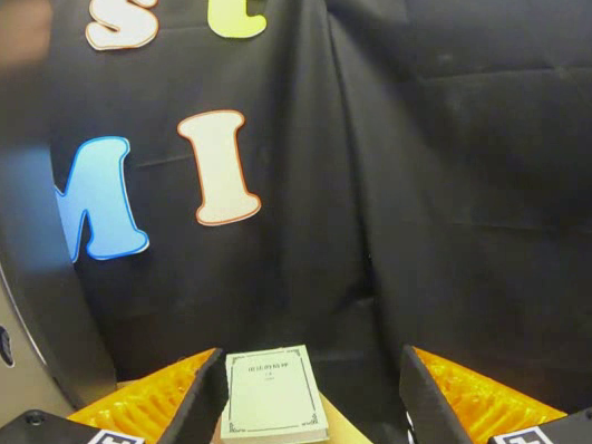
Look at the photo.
**Question:** the depth at the point at (578,225)?
Options: 0.53 meters | 0.28 meters
**Answer:** 0.53 meters

**Question:** I want to know how far the point at (274,278) is from the camera.
Options: 2.09 meters | 9.60 meters | 0.98 meters | 4.48 meters
**Answer:** 0.98 meters

**Question:** Which is closer to where the photo was taken from, the point at (418,28) or the point at (559,117)?
Options: the point at (418,28) | the point at (559,117)
**Answer:** the point at (559,117)

**Question:** Depth check: which is nearer the camera, the point at (546,88) or the point at (525,261)?
Options: the point at (546,88) | the point at (525,261)
**Answer:** the point at (546,88)

